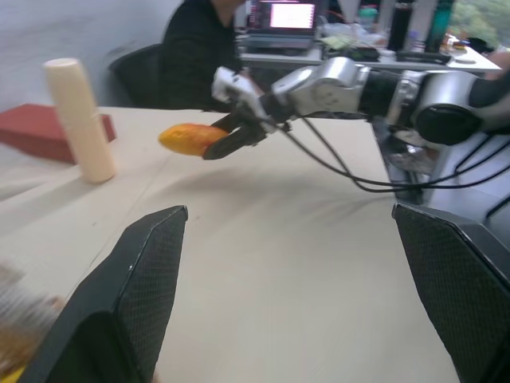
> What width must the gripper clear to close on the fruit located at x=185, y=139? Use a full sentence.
The fruit located at x=185, y=139 measures 4.7 cm across.
